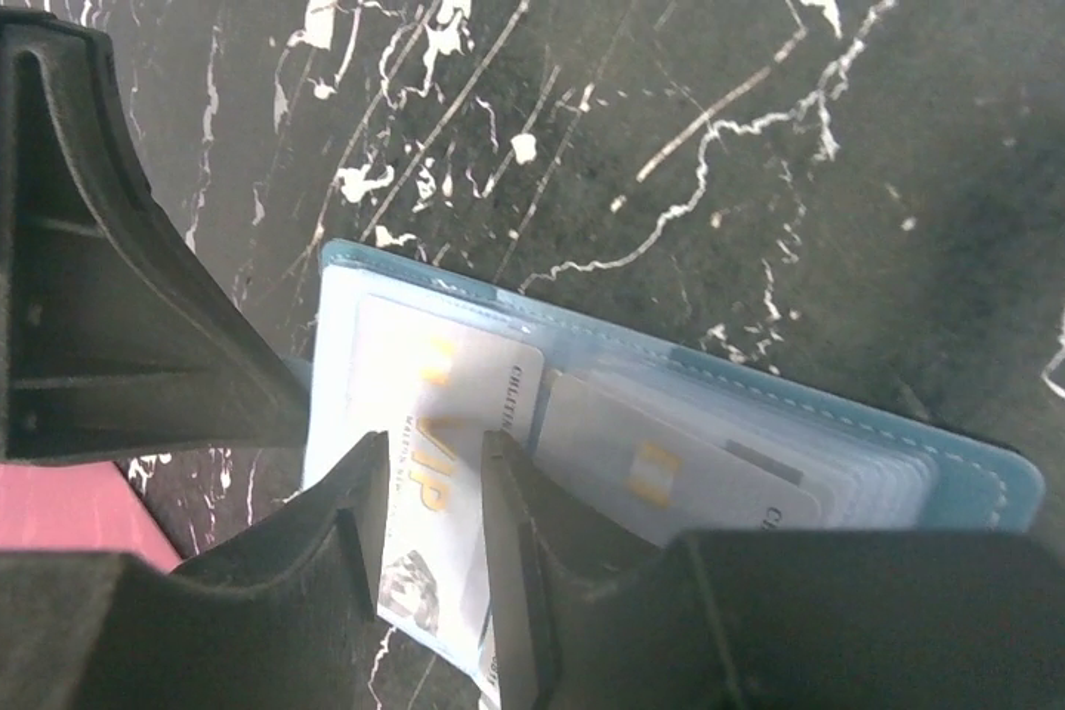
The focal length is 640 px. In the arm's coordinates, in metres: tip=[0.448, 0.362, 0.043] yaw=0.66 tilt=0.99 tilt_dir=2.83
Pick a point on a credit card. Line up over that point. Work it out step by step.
Credit card: pixel (437, 377)
Where the gripper would land: (441, 429)
Error right in the image ≈ -0.001 m
Error up in the image ≈ 0.012 m
Image right, in the arm's axes = (cos(yaw), sin(yaw)) = (cos(0.66), sin(0.66)) = (0.790, 0.613)
Image up, in the arm's axes = (-sin(yaw), cos(yaw)) = (-0.613, 0.790)
Move = error right × image right + error up × image up = -0.001 × (0.790, 0.613) + 0.012 × (-0.613, 0.790) = (-0.008, 0.009) m
New position = tip + move = (0.448, 0.362) + (-0.008, 0.009) = (0.440, 0.371) m
Length of the move = √((-0.008)² + 0.009²) = 0.012 m
Lined up already (within 0.02 m)? 0.012 < 0.02, so yes
